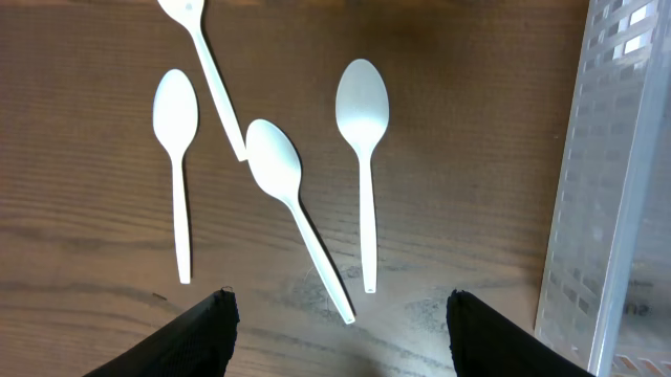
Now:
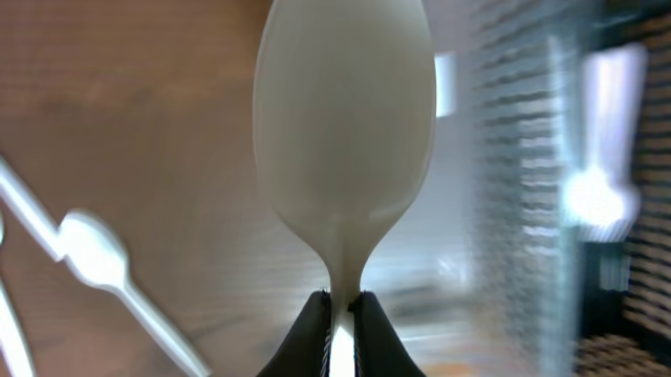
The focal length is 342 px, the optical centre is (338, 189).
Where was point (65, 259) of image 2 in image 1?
[246, 161]
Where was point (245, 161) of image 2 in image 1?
[454, 90]
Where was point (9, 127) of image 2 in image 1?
[228, 21]
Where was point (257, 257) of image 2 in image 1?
[441, 202]
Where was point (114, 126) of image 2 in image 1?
[324, 31]
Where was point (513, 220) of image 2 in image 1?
out of view
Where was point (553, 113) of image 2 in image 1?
out of view
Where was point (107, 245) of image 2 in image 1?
[288, 157]
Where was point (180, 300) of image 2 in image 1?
[346, 232]
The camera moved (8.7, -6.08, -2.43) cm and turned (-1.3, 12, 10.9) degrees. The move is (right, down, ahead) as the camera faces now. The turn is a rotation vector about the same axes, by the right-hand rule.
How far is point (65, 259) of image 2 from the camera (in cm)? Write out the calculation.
Same point in image 1: (246, 161)
Lens distortion: small
With the camera's turn undone = (246, 161) rotated by (1.3, -12, -10.9) degrees = (159, 177)
Disparity in x = 159 − 65 = 94 px
Pixels from centre = 159 − 338 = -179 px
Depth = (focal length × move right − pixels from centre × move ahead) ÷ disparity = (342 × 8.7 − (-179) × (-2.43)) ÷ 94 = (2975.4 − 434.97) ÷ 94 = 2540.43 ÷ 94 = 27.0 cm
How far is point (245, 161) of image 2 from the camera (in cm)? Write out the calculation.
Same point in image 1: (454, 90)
Lens distortion: small
With the camera's turn undone = (454, 90) rotated by (1.3, -12, -10.9) degrees = (359, 73)
Disparity in x = 359 − 245 = 114 px
Pixels from centre = 359 − 338 = 21 px
Depth = (focal length × move right − pixels from centre × move ahead) ÷ disparity = (342 × 8.7 − 21 × (-2.43)) ÷ 114 = (2975.4 − (-51.03)) ÷ 114 = 3026.43 ÷ 114 = 26.5 cm
